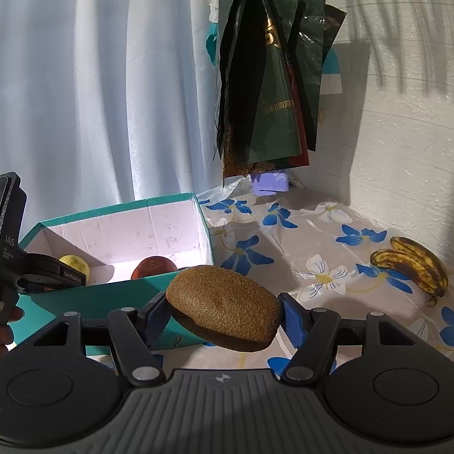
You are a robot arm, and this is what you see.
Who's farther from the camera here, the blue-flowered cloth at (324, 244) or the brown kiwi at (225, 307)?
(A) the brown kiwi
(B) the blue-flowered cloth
B

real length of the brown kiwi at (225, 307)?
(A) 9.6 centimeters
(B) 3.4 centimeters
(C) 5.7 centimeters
C

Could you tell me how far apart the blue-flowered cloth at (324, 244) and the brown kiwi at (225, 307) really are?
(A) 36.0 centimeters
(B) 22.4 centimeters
A

